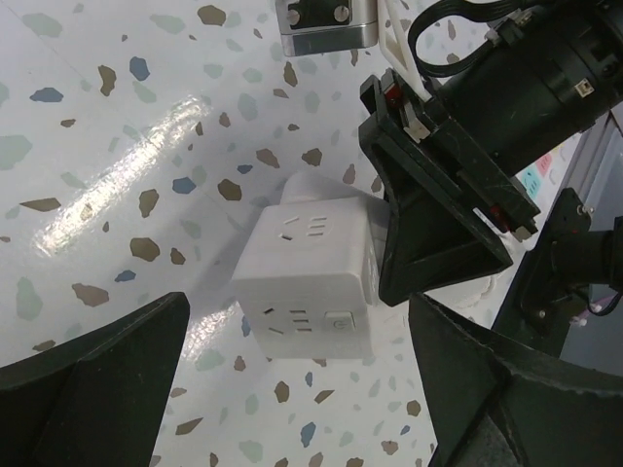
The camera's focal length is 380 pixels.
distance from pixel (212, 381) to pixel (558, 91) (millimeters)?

256 mm

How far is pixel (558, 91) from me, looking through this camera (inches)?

5.8 in

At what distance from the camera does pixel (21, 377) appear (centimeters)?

7.2 cm

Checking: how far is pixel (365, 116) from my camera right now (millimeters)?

344 mm

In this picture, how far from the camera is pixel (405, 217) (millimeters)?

188 mm

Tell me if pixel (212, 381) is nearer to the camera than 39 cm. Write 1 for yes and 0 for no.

1

